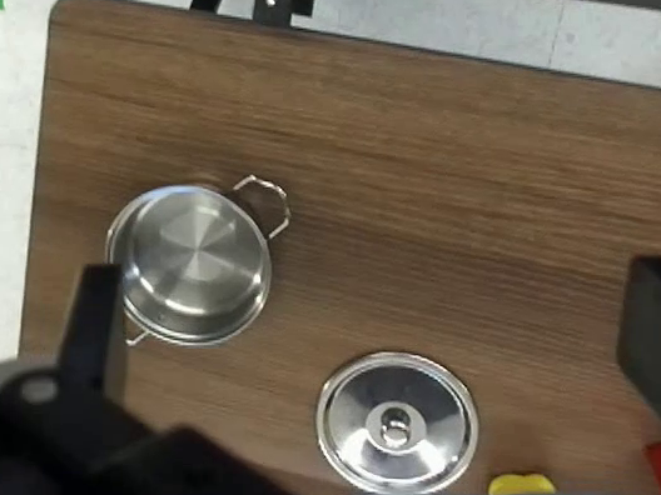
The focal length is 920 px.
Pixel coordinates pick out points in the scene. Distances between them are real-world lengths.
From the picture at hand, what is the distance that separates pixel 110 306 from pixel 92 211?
45.0 centimetres

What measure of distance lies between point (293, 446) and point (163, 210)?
17.7cm

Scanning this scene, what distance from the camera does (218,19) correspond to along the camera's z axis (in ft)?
1.73

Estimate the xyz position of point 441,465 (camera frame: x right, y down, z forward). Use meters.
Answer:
(0.067, 0.136, 0.592)

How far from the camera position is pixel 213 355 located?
0.59 m

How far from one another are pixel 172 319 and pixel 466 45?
770 mm

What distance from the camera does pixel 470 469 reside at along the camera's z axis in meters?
0.59

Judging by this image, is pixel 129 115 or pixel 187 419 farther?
pixel 187 419

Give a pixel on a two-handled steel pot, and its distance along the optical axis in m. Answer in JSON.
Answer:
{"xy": [193, 264], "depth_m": 0.569}

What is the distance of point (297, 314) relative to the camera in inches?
22.61

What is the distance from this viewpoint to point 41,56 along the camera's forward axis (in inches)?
52.61

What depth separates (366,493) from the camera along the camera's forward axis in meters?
0.61

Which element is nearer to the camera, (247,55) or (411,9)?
(247,55)

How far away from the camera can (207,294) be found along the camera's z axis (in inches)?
22.60

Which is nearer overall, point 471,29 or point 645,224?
point 645,224

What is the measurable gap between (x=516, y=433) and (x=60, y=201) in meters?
0.32

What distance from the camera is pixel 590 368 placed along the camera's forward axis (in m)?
0.56

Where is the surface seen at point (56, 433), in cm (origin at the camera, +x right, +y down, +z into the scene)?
(-3.1, 2.1, 10.3)
